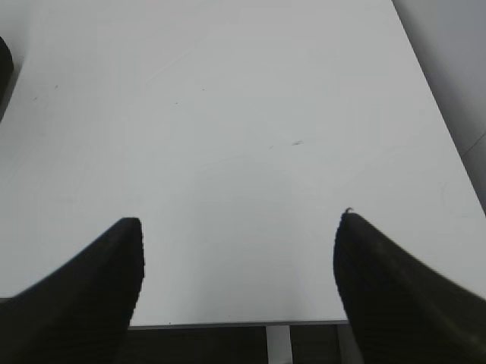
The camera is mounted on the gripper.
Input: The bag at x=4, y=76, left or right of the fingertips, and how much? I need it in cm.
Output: 25.0 left
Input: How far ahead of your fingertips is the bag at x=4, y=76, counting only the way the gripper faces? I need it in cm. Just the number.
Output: 31.7
